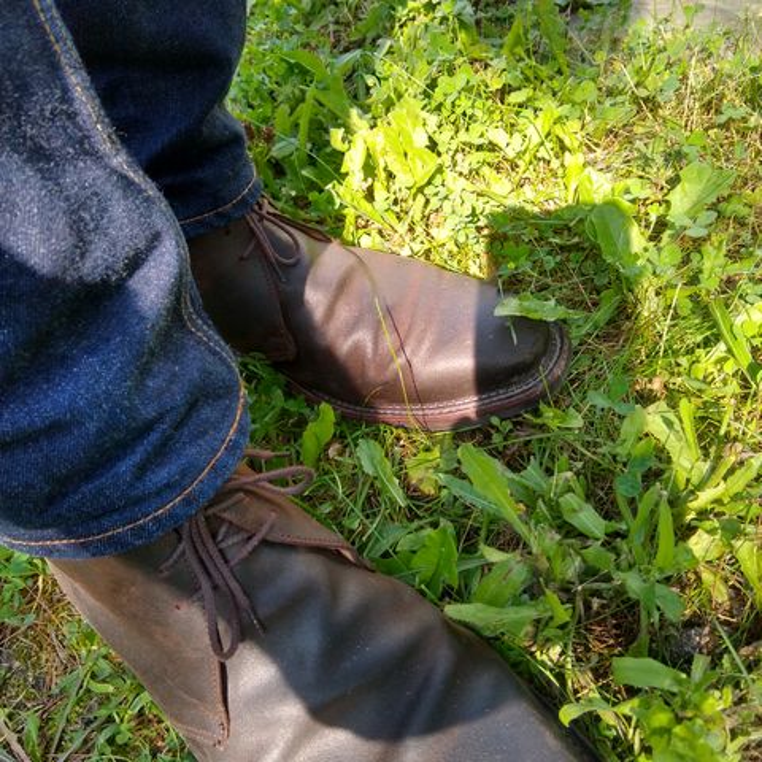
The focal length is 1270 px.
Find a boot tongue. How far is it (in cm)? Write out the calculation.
Location: (284, 524)
Opposite edges: (230, 505), (367, 565)
Apparent size = sqrt((367 - 230)**2 + (565 - 505)**2) = 150 px
Physical size ~ 7.9 cm
Depth = focal length * physical size / apparent size = 1270 * 7.9 / 150 = 66.9 cm
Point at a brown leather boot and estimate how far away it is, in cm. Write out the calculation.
Location: (373, 327)
Opposite edges: (192, 261), (551, 388)
Apparent size = sqrt((551 - 192)**2 + (388 - 261)**2) = 381 px
Physical size ~ 23.6 cm
Depth = focal length * physical size / apparent size = 1270 * 23.6 / 381 = 78.7 cm
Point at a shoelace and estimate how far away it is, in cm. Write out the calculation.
Location: (229, 537)
Opposite edges: (211, 650), (264, 451)
Apparent size = sqrt((264 - 211)**2 + (650 - 451)**2) = 206 px
Physical size ~ 10.6 cm
Depth = focal length * physical size / apparent size = 1270 * 10.6 / 206 = 65.3 cm
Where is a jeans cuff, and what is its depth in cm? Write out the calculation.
Location: (224, 210)
Opposite edges: (184, 235), (261, 188)
Apparent size = sqrt((261 - 184)**2 + (235 - 188)**2) = 90 px
Physical size ~ 5.4 cm
Depth = focal length * physical size / apparent size = 1270 * 5.4 / 90 = 76.2 cm
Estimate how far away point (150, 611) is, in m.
0.66
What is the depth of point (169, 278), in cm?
59.6
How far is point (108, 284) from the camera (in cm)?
58.1
